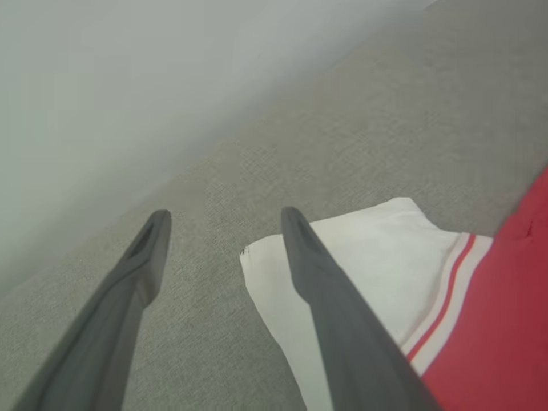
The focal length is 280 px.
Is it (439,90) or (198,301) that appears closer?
(198,301)

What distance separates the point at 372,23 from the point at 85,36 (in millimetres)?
490

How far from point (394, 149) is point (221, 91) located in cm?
27.2

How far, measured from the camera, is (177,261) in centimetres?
24.0

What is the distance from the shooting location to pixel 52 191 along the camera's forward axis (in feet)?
1.149

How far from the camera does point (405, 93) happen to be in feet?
1.001

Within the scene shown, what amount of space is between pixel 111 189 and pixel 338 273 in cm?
43.1

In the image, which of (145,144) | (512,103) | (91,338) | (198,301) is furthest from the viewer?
(145,144)

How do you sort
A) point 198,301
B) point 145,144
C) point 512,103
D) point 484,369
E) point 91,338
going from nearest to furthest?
point 91,338 < point 484,369 < point 198,301 < point 512,103 < point 145,144

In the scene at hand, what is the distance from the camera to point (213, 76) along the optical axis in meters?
0.392

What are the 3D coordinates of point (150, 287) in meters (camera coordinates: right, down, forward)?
(-0.037, 0.025, 0.081)

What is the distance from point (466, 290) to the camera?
0.646ft

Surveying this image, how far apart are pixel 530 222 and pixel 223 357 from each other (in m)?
0.236

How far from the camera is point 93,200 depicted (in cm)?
40.3

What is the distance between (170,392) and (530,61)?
0.452 metres

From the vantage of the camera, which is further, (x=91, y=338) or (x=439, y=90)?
(x=439, y=90)

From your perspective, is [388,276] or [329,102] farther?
[329,102]

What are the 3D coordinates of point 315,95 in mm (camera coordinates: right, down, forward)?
(48, -127, 327)

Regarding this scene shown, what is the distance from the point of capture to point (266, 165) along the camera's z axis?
0.280 meters

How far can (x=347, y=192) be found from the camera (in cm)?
24.9

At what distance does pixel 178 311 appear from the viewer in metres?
0.216

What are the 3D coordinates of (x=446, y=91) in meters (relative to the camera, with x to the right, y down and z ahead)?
(0.173, -0.116, 0.298)

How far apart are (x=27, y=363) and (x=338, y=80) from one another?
1.370 ft
